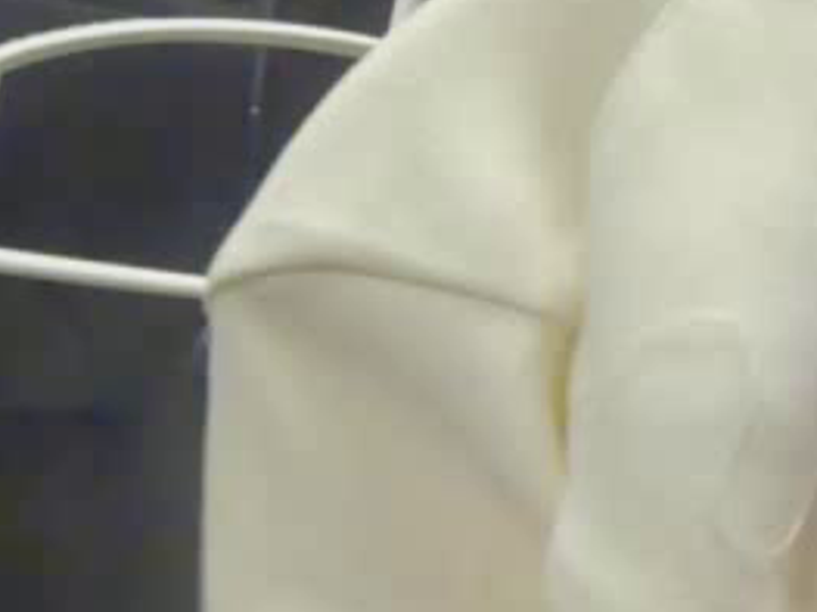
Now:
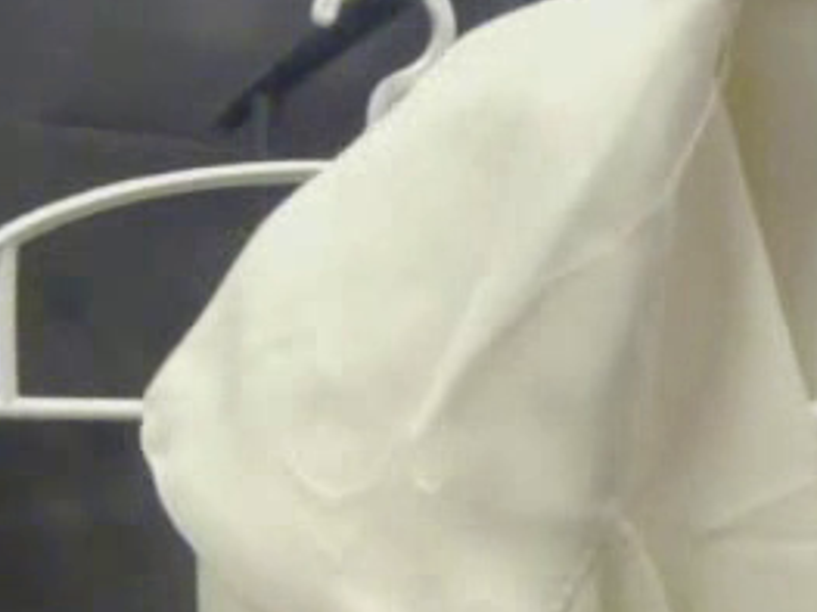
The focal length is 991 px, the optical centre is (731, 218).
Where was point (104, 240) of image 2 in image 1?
[48, 115]
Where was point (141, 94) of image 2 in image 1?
out of view
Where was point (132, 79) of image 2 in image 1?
out of view
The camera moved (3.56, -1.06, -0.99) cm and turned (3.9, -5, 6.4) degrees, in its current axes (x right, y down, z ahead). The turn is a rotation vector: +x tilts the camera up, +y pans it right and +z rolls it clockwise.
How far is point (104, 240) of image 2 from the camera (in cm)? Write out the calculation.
Same point in image 1: (48, 115)
Lens distortion: too large to triangulate
Depth by eye: about 75.0 cm
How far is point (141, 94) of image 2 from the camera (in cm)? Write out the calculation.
Same point in image 1: out of view, so can't triangulate
Depth by eye: about 81.2 cm
